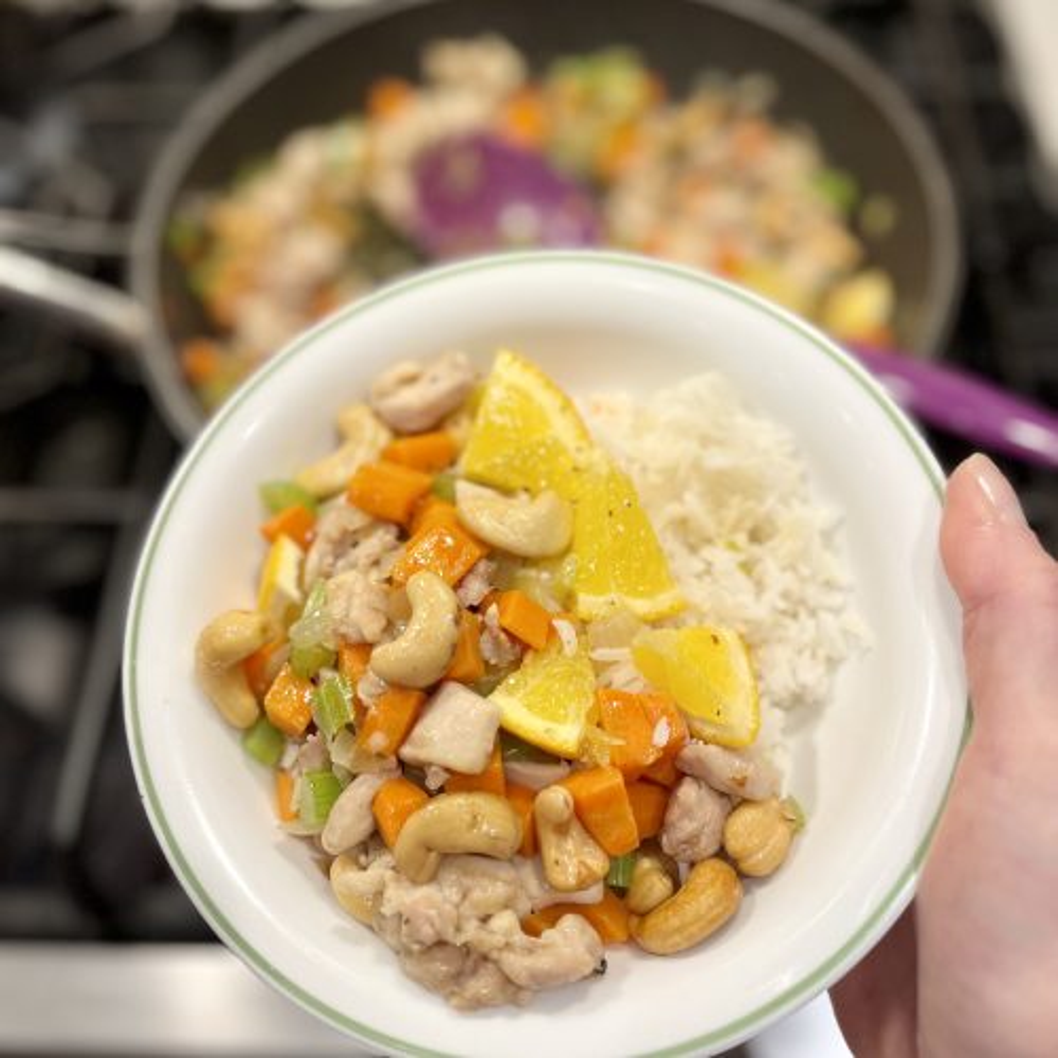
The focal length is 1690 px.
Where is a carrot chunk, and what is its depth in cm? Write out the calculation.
Pixel: (439, 551)
Opposite edges: (392, 570), (477, 538)
Size in the image = sqrt((477 - 392)^2 + (570 - 538)^2) = 91 px
Real size: about 1.9 cm
Depth = focal length * real size / size in the image = 1690 * 1.9 / 91 = 35.3 cm
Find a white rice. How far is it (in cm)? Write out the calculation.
Pixel: (737, 532)
Opposite edges: (661, 392), (826, 697)
Size in the image = sqrt((826 - 661)^2 + (697 - 392)^2) = 347 px
Real size: about 7.8 cm
Depth = focal length * real size / size in the image = 1690 * 7.8 / 347 = 38.0 cm
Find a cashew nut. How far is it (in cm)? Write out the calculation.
Pixel: (455, 832)
Opposite edges: (394, 851), (517, 813)
Size in the image = sqrt((517 - 394)^2 + (851 - 813)^2) = 129 px
Real size: about 2.5 cm
Depth = focal length * real size / size in the image = 1690 * 2.5 / 129 = 32.8 cm
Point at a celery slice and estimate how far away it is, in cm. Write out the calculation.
Pixel: (333, 703)
Opposite edges: (329, 739), (337, 673)
Size in the image = sqrt((337 - 329)^2 + (739 - 673)^2) = 66 px
Real size: about 1.4 cm
Depth = focal length * real size / size in the image = 1690 * 1.4 / 66 = 35.8 cm
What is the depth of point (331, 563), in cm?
37.0
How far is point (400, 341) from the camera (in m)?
0.396
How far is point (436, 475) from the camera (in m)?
0.385
